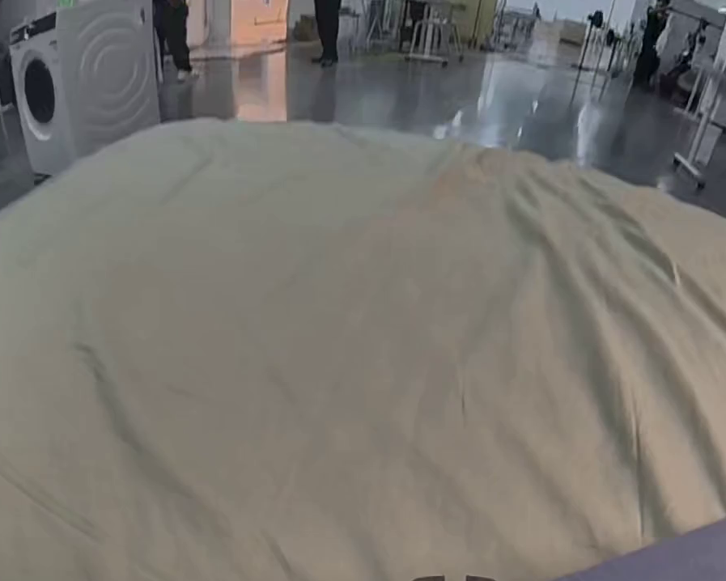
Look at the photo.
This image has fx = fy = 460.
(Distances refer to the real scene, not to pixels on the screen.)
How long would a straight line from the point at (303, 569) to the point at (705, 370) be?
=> About 35.3 centimeters.
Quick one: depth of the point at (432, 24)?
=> About 491.7 centimeters.
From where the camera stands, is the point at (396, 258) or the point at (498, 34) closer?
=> The point at (396, 258).
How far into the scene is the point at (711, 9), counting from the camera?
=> About 430.0 centimeters.
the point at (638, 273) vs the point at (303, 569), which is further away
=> The point at (638, 273).
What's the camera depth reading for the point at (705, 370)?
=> About 31.3 centimeters.
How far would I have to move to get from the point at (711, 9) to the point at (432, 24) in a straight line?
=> About 377.5 centimeters.
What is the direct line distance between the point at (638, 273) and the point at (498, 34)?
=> About 631.6 centimeters.
